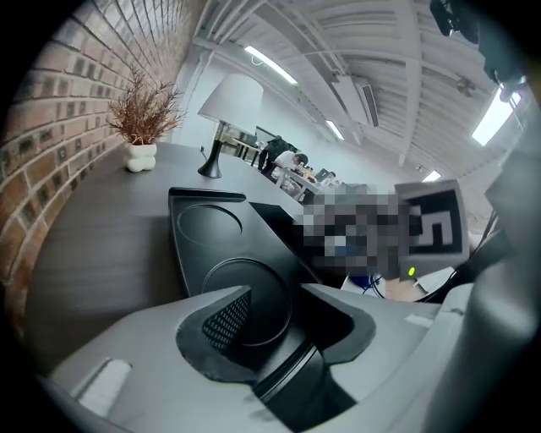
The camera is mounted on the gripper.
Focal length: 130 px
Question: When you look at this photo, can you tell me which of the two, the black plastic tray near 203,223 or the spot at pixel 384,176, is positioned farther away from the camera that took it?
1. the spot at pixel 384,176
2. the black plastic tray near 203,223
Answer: 1

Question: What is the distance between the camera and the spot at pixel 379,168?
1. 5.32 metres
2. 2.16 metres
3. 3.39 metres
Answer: 3

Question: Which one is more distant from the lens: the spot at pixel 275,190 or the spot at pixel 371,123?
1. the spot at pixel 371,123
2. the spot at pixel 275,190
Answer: 1

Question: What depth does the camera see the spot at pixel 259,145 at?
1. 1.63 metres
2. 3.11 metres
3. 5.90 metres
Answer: 2

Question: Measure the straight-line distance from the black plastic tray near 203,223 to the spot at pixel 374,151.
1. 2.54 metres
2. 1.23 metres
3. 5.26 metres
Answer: 3

